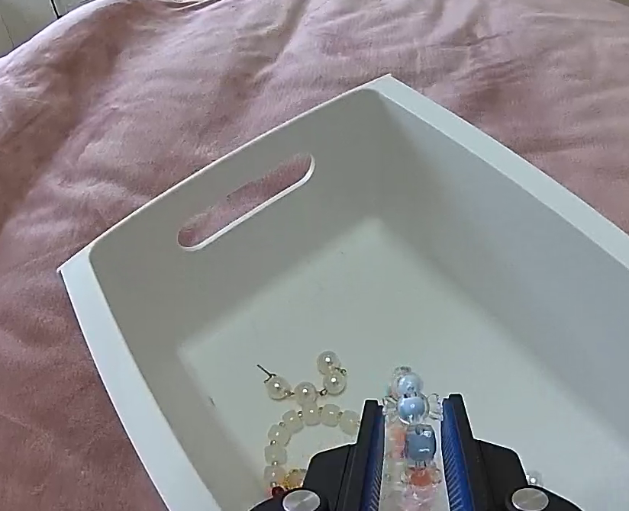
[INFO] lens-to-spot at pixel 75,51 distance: 46.4 centimetres
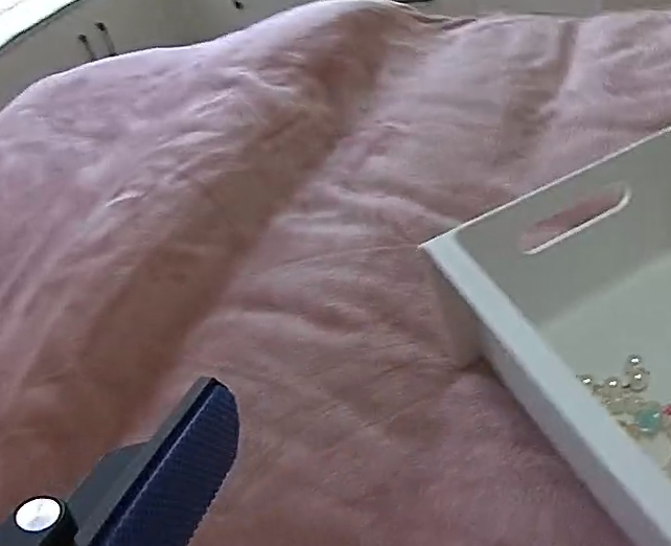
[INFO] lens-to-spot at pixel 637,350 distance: 34.6 centimetres
